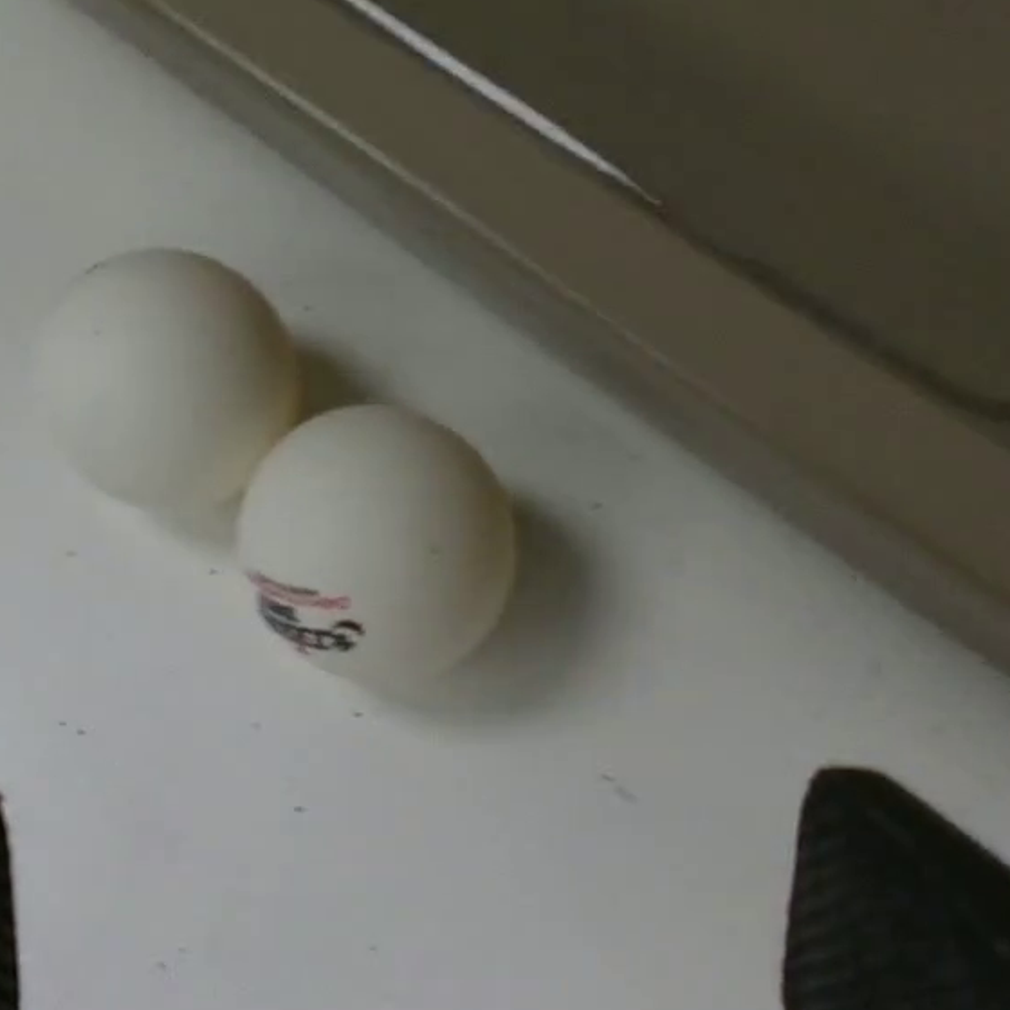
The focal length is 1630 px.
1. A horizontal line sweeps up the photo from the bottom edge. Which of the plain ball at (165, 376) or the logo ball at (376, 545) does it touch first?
the logo ball
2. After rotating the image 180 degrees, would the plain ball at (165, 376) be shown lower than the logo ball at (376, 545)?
yes
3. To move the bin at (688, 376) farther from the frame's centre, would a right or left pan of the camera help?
left
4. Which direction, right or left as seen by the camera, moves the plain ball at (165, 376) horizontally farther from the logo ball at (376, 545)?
left
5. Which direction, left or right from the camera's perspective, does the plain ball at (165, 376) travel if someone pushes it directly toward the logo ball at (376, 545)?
right
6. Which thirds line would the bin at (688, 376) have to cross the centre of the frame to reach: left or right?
left
